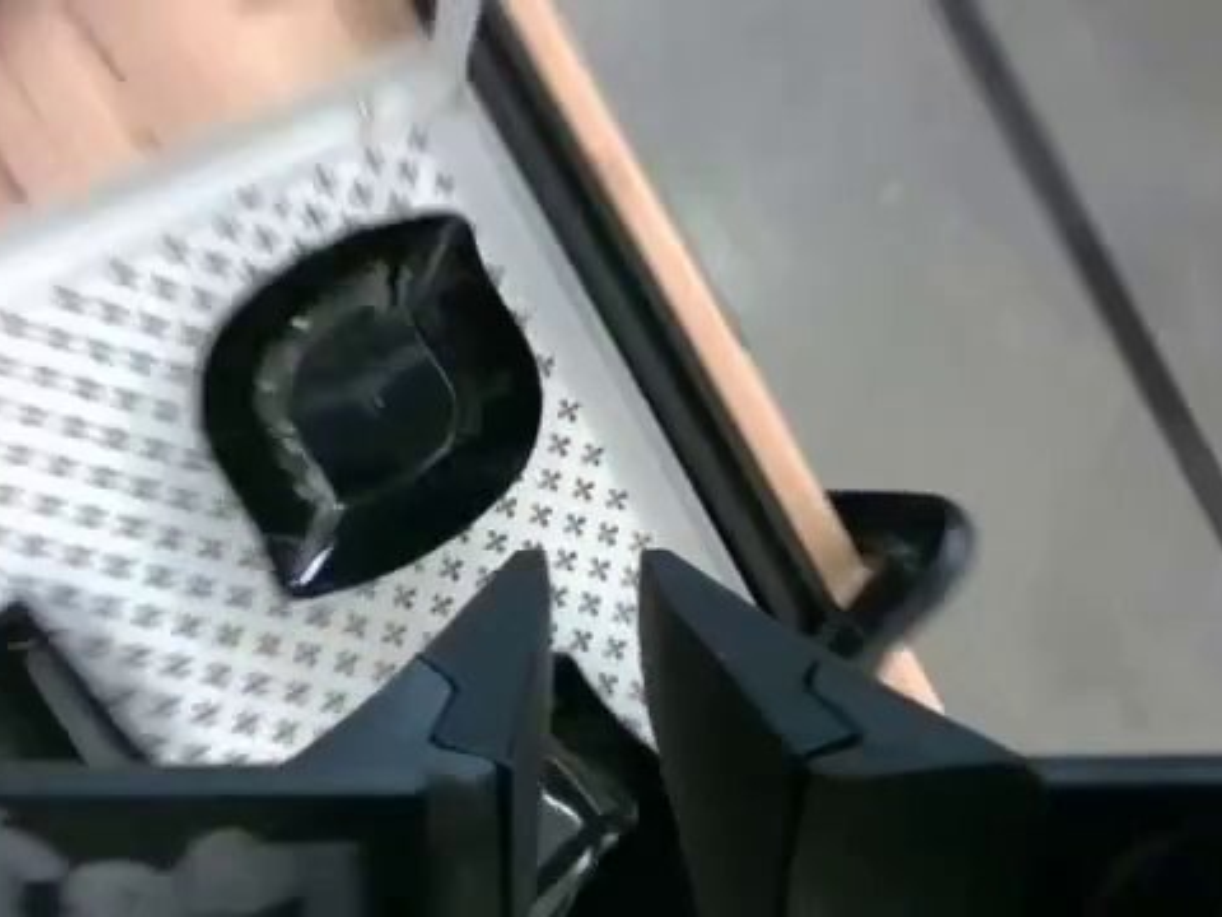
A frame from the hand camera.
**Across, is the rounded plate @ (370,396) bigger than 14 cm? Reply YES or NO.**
NO

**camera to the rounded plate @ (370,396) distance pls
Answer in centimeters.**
22.4

